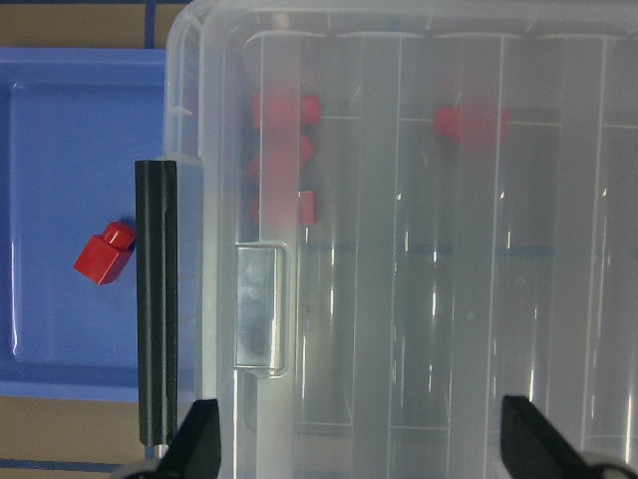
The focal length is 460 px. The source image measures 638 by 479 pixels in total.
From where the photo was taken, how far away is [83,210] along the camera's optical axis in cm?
45.7

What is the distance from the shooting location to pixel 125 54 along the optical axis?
0.420 meters

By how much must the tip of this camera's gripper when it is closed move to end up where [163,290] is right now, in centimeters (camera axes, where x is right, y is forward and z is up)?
(-10.6, 11.5, 2.8)

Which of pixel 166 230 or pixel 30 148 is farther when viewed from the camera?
pixel 30 148

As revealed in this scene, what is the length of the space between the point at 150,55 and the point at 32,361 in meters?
0.325

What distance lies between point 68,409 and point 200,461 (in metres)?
0.429

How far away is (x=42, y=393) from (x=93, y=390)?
5.1cm

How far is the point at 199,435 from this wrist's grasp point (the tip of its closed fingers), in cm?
5.8

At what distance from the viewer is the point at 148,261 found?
27.4 centimetres

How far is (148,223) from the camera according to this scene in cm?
27.3

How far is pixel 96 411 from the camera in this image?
0.470 meters

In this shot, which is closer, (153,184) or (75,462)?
(153,184)

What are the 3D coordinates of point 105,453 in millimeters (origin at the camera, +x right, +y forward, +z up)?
(-222, 474, -218)

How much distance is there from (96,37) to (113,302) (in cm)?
26.0

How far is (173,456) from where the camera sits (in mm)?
112

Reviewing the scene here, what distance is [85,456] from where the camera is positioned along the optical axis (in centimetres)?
47.5

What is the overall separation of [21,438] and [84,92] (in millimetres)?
359

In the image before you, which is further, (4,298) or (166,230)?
(4,298)

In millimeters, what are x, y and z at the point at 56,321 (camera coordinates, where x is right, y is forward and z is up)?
(-267, 464, -81)

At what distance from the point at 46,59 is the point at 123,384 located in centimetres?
31.3

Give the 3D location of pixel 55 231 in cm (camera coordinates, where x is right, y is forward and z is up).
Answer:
(-26.5, 45.9, 1.0)

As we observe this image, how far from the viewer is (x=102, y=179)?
45.4cm

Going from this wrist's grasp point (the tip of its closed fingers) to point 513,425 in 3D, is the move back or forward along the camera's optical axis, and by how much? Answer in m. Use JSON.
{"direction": "back", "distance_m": 0.025}

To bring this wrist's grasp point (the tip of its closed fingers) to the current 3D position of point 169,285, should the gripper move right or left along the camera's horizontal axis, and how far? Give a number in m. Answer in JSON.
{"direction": "left", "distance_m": 0.103}

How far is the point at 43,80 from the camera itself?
44.4cm
